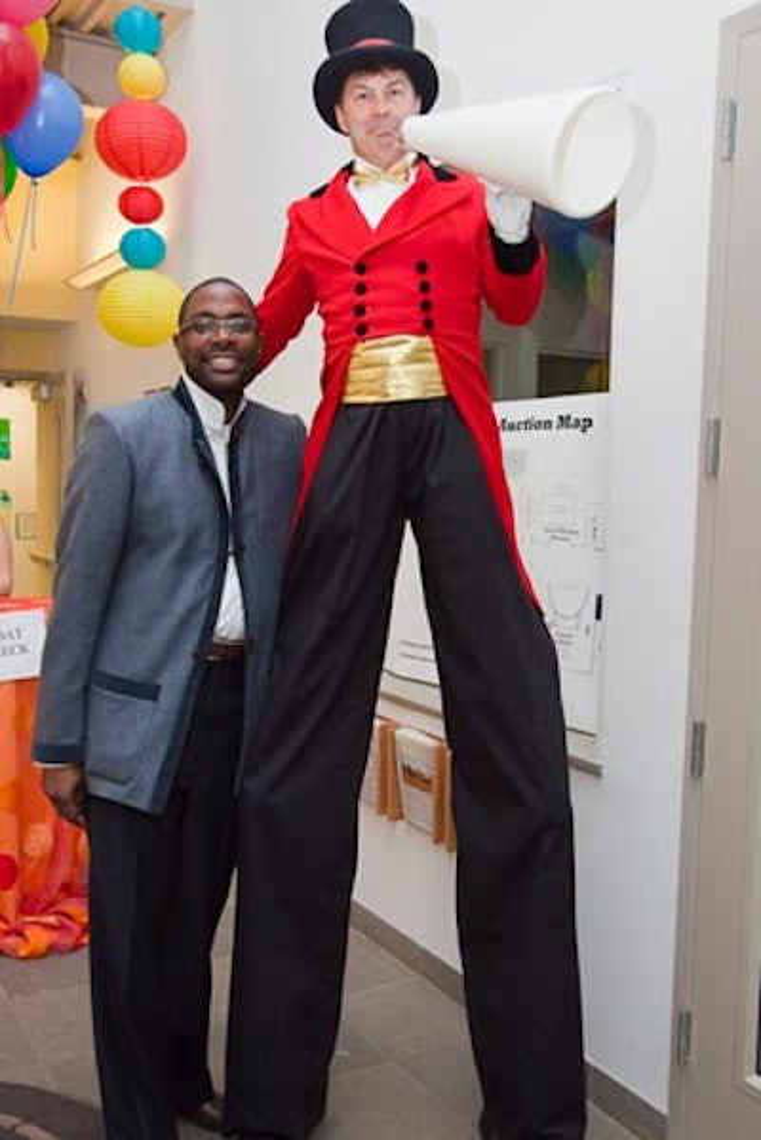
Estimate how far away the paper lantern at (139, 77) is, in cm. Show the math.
Edges: (117, 77), (167, 77)
Real size ≈ 16.3 cm
Size in the image = 167 − 117 = 50 px
Focal length ≈ 1110 px
Distance from the camera = focal length × real size / size in the image = 1110 × 16.3 / 50 = 361.9 cm
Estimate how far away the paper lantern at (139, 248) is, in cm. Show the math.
Edges: (118, 248), (166, 248)
Real size ≈ 16.9 cm
Size in the image = 166 − 118 = 48 px
Distance from the camera = focal length × real size / size in the image = 1110 × 16.9 / 48 = 390.8 cm
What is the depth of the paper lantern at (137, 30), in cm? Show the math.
Edges: (112, 30), (163, 30)
Real size ≈ 16.4 cm
Size in the image = 163 − 112 = 51 px
Distance from the camera = focal length × real size / size in the image = 1110 × 16.4 / 51 = 356.9 cm
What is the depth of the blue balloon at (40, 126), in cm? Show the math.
Edges: (72, 87), (23, 173)
Real size ≈ 27.2 cm
Size in the image = √((72 − 23)² + (173 − 87)²) = 99 px
Distance from the camera = focal length × real size / size in the image = 1110 × 27.2 / 99 = 305.0 cm
